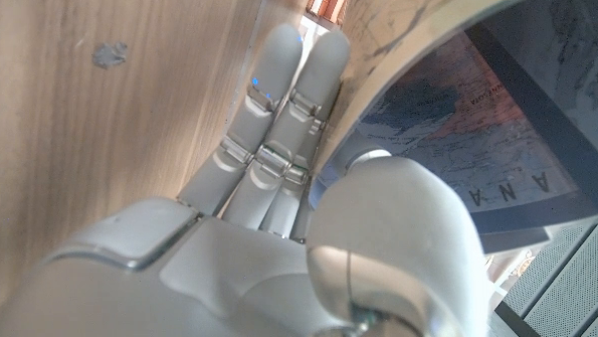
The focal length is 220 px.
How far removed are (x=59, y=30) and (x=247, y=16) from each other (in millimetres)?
218

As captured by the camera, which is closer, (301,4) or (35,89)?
(35,89)

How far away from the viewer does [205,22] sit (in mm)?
217

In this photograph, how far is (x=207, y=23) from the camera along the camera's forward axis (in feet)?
0.721

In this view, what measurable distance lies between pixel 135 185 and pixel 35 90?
0.110m

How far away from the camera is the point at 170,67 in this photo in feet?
0.637

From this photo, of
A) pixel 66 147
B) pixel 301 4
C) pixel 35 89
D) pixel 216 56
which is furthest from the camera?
pixel 301 4

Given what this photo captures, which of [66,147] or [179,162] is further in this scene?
[179,162]

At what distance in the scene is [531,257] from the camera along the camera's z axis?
64.7cm

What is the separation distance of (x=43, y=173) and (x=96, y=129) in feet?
0.120

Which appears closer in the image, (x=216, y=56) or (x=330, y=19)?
(x=216, y=56)

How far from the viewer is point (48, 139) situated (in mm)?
124

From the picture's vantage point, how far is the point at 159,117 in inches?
7.99

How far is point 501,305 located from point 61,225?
1888 millimetres

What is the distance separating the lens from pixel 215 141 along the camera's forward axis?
340 mm

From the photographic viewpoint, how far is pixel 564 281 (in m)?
1.084

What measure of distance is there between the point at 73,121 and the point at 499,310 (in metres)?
1.901

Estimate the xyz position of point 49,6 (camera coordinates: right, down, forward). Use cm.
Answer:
(-11.4, -6.8, 10.6)

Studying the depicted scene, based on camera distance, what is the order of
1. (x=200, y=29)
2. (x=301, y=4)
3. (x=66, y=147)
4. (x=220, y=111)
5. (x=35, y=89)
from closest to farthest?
(x=35, y=89) < (x=66, y=147) < (x=200, y=29) < (x=220, y=111) < (x=301, y=4)

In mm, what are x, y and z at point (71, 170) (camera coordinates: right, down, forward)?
(-146, 1, 143)

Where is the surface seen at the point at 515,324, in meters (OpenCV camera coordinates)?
(1.167, 0.779, 1.175)

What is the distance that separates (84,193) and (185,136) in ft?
0.369

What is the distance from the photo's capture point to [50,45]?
111mm
